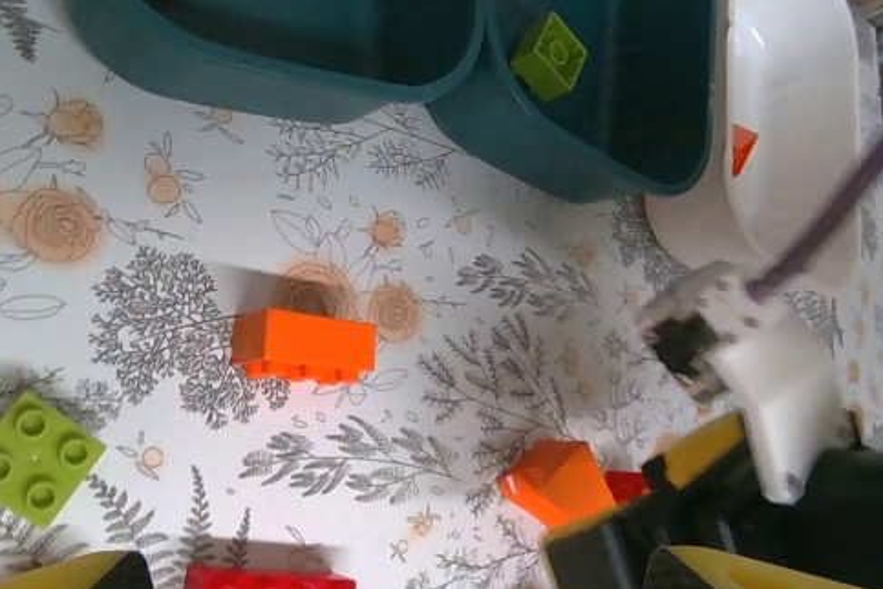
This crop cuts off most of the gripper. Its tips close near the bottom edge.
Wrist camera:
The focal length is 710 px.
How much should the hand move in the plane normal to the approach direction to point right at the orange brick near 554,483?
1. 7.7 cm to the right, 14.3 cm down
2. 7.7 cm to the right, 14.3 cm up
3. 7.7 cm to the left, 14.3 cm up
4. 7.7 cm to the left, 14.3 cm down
1.
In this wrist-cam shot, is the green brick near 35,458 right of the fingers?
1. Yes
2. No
2.
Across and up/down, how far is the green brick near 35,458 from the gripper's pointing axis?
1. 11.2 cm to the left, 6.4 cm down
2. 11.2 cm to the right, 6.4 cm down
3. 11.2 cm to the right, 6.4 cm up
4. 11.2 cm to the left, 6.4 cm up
1.
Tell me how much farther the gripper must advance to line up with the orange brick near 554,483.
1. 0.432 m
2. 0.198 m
2.
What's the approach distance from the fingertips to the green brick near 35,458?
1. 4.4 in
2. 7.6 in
1.
